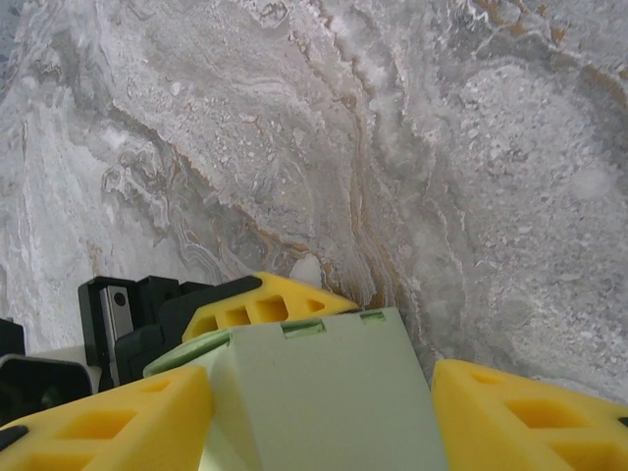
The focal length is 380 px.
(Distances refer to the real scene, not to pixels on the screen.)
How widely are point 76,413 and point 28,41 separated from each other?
544 mm

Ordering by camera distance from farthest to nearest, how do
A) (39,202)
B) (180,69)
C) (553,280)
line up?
1. (39,202)
2. (180,69)
3. (553,280)

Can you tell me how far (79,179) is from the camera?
1.134 feet

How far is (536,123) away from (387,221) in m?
0.072

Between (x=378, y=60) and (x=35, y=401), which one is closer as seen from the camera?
(x=35, y=401)

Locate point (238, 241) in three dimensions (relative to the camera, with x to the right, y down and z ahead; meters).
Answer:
(-0.046, 0.004, 0.230)

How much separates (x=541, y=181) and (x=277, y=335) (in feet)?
0.383

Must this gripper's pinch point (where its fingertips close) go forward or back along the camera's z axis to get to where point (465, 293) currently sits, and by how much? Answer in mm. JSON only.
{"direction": "forward", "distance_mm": 64}

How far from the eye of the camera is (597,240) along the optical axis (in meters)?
0.135

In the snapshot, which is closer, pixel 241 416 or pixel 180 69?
pixel 241 416

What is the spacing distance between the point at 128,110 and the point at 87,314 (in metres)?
0.221

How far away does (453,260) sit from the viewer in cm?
16.1

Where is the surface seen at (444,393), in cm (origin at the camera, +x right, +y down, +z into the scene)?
(2.9, 3.6, 8.7)

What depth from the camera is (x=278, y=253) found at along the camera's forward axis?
0.699 feet

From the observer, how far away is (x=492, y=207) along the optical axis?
0.510 feet

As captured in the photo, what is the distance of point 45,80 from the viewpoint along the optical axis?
40.9 cm

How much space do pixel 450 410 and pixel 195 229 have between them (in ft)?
0.677

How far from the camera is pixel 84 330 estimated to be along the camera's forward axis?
0.149 m

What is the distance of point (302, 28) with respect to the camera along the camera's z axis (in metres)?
0.220

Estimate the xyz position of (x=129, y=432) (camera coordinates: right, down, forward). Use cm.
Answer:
(-3.0, 3.2, 6.2)

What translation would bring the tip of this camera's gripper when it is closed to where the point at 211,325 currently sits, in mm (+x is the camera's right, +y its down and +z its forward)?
(-39, -3, 46)

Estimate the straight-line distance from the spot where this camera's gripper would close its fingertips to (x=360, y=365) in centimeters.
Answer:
2.7

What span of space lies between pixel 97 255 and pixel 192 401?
0.279 m

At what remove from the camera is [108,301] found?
15.4 centimetres

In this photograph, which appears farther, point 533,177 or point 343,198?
point 343,198

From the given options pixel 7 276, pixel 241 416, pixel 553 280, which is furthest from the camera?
pixel 7 276

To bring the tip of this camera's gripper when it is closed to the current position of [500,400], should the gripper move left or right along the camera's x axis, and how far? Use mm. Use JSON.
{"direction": "right", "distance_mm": 32}
